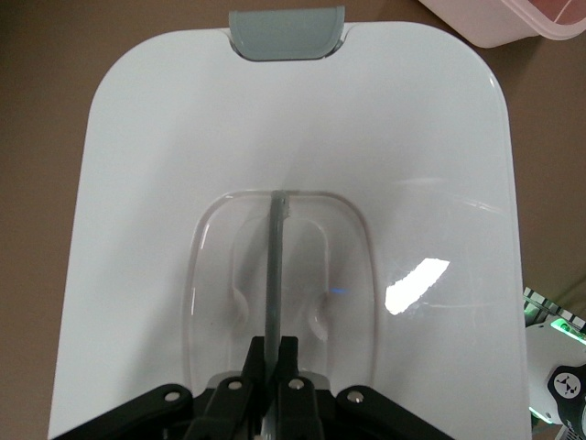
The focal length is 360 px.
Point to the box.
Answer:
(513, 19)

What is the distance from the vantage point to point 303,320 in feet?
0.592

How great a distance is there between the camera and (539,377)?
22.74 inches

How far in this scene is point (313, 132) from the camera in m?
0.189

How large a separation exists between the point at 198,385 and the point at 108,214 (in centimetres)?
9.8

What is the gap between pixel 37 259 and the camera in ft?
1.490

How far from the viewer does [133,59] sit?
0.642ft

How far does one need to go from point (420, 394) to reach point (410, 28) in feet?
0.606

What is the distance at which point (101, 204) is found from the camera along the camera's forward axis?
0.182 meters

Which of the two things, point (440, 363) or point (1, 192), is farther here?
point (1, 192)

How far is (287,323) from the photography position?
180mm

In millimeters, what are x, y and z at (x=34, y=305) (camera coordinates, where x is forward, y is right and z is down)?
(463, -344, 108)

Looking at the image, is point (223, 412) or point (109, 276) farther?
point (109, 276)

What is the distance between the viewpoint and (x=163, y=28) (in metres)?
0.434

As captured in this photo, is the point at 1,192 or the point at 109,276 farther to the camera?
the point at 1,192

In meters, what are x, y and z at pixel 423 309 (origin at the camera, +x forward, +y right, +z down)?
(0.171, 0.062, 0.041)

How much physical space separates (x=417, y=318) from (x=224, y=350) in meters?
0.097

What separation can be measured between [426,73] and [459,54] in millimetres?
20
